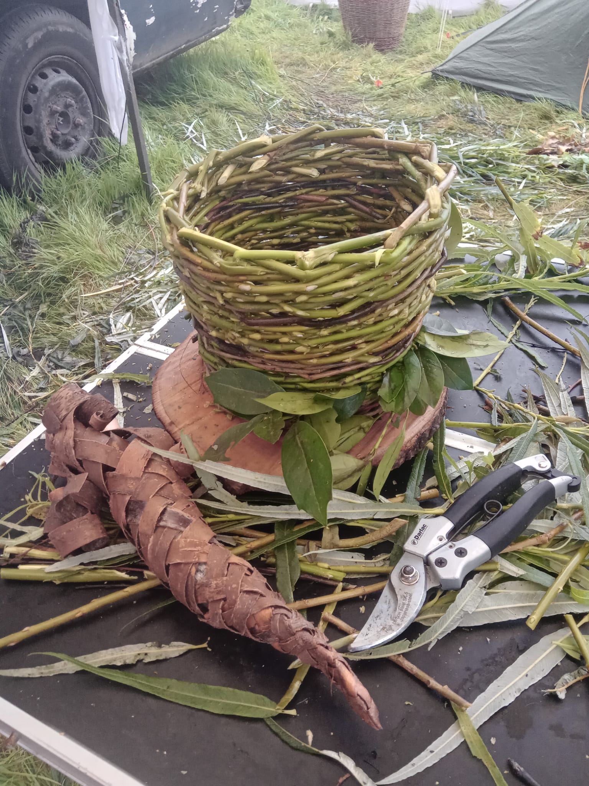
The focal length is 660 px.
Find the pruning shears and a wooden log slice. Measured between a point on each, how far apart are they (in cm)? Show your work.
Pruning shears: at (463, 552), depth ≈ 47.2 cm
Wooden log slice: at (256, 452), depth ≈ 53.0 cm
Gap in the image plane ≈ 16.4 cm
Depth gap = 53.0 - 47.2 = 5.8 cm
Total distance = sqrt(gap in the image plane^2 + depth gap^2) = sqrt(16.4^2 + 5.8^2) = 17.4 cm
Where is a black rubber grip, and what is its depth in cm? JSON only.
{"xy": [516, 517], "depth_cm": 48.0}
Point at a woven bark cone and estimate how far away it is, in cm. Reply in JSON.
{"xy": [173, 534], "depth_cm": 45.8}
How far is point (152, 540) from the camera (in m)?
0.460
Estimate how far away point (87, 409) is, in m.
0.536
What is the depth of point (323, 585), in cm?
50.4
